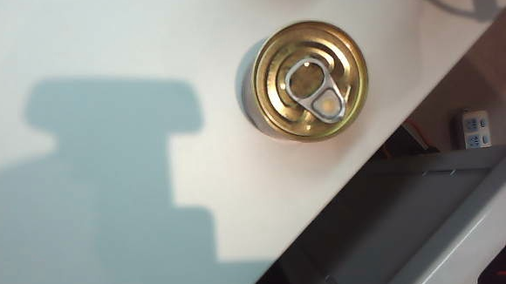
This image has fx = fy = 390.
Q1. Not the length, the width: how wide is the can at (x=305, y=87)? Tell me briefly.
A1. The estimated width of the can at (x=305, y=87) is 5.5 centimeters.

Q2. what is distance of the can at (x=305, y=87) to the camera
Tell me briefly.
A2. The distance between the lens and the can at (x=305, y=87) is 18.2 centimeters.

